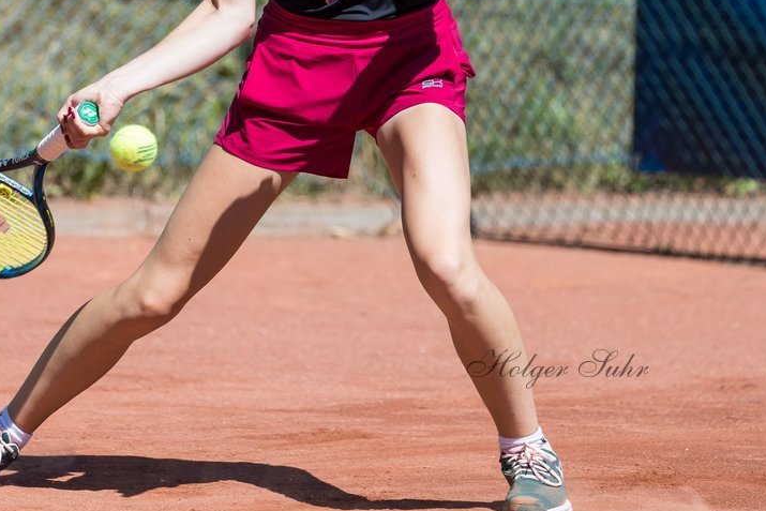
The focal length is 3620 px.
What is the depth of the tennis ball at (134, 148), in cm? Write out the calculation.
Opposite edges: (133, 124), (133, 173)
Actual span ≈ 10.6 cm
Span in the image = 173 - 124 = 49 px
Depth = focal length · actual span / span in the image = 3620 · 10.6 / 49 = 783.1 cm
